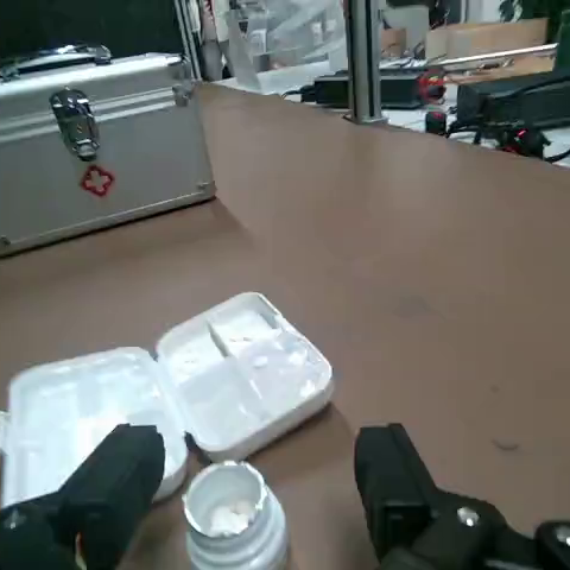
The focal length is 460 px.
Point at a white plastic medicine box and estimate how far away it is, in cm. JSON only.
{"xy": [234, 379], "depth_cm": 24.1}
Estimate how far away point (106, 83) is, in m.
0.44
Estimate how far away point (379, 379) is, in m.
0.26
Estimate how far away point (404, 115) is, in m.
0.83
